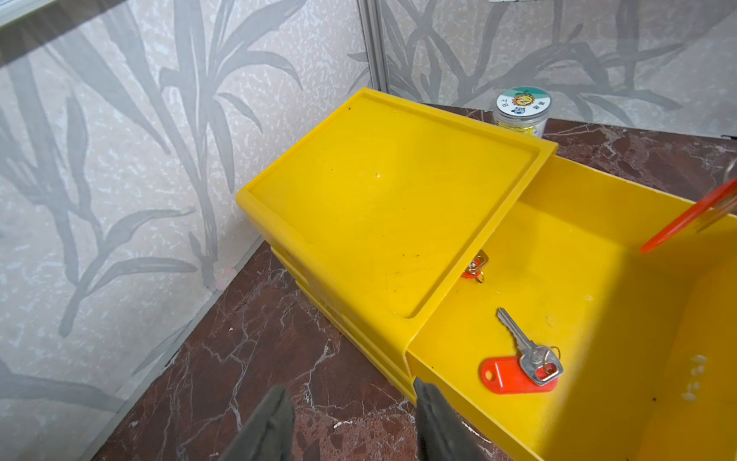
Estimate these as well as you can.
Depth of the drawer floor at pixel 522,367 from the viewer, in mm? 206 millimeters, roughly.
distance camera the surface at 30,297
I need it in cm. Somewhere near 30.3 centimeters.
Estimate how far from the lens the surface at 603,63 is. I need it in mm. Depth: 542 millimeters.
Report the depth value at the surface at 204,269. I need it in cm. It's about 48.3 centimeters away.
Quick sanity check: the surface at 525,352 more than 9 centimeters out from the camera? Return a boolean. True
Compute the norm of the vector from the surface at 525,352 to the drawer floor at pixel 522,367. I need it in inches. About 0.4 inches apart.
